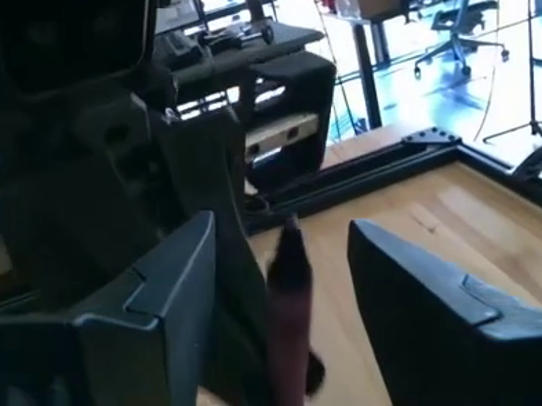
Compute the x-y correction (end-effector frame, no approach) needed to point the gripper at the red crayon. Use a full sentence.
To center the red crayon on the tool axis, the gripper moves 3 millimetres to the left and 5 millimetres down.

